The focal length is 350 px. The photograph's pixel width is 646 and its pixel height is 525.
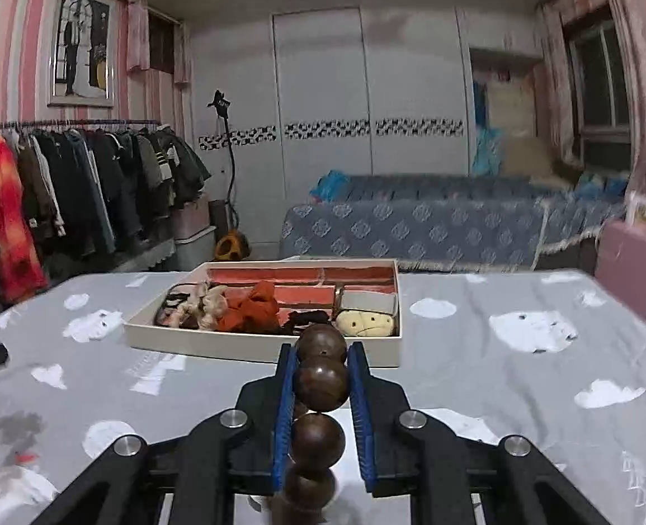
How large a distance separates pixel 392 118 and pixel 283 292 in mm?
3170

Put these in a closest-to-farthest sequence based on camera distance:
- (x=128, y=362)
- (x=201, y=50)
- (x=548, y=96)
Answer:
(x=128, y=362) → (x=548, y=96) → (x=201, y=50)

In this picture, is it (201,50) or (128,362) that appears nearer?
(128,362)

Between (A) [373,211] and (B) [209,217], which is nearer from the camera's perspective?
(A) [373,211]

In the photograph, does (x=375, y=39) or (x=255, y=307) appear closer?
(x=255, y=307)

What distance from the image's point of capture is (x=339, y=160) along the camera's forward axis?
11.230 ft

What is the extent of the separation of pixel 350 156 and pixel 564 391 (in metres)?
3.379

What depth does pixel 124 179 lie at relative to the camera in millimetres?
1781

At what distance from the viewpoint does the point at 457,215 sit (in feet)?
4.878

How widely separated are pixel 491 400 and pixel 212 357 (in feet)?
0.942

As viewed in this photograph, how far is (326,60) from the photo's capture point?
3104mm

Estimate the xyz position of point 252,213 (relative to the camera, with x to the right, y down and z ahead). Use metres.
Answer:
(-0.762, -0.530, 3.681)

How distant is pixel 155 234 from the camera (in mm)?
2495

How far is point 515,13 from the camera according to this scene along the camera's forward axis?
8.398ft

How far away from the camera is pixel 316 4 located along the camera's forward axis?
2886 millimetres

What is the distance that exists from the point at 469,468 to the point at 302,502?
62 mm

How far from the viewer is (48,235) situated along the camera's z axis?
1364 mm

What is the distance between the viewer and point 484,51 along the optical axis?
283.9 centimetres

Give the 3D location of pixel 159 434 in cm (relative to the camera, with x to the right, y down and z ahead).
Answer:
(-13.7, 14.5, 24.2)

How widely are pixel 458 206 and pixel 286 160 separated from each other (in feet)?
7.828

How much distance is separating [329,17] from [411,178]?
1.919 m

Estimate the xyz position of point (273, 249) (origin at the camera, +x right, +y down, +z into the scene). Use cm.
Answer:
(-50.0, -13.2, 350.0)

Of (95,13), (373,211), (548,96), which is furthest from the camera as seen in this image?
(548,96)
